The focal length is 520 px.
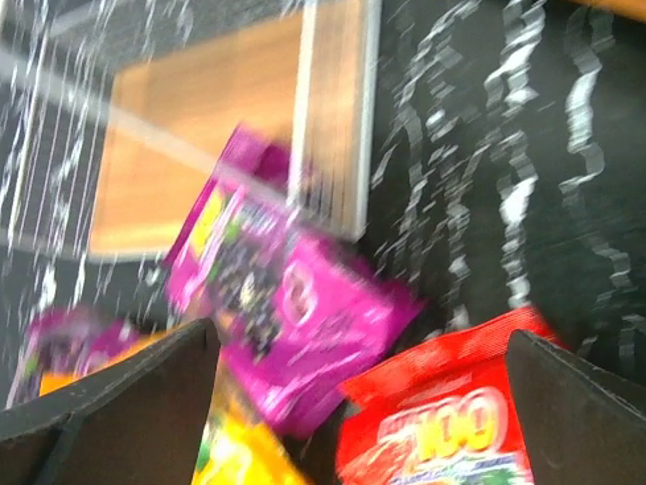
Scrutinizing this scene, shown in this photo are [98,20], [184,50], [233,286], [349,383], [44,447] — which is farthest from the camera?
[98,20]

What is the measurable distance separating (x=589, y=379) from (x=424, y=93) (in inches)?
11.73

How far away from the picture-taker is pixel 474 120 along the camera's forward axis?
1.104 ft

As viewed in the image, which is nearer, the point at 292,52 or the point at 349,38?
the point at 349,38

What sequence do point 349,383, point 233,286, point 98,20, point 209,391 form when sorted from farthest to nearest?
point 98,20 > point 233,286 > point 349,383 > point 209,391

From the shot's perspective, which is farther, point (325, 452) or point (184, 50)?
point (184, 50)

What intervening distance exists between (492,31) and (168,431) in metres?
0.328

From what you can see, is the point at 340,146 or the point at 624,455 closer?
the point at 624,455

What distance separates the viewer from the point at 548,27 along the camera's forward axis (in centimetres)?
32.3

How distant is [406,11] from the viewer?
15.18 inches

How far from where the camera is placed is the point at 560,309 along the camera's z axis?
0.283 metres

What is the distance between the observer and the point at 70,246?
55.4 cm

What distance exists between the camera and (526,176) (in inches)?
12.22

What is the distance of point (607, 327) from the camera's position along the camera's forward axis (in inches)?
10.55

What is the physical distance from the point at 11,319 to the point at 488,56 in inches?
21.84

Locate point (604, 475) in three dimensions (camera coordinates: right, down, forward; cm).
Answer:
(4.8, 4.0, 8.3)

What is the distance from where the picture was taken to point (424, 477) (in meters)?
0.250

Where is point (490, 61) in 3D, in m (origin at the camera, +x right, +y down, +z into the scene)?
(0.111, -0.119, 0.340)

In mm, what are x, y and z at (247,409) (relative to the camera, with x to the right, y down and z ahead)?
(-46, 103, 318)

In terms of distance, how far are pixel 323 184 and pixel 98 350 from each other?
0.723 ft

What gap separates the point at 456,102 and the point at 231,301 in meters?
0.200

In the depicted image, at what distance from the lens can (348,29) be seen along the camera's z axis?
15.59 inches

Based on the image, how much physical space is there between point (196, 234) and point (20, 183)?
0.371 m
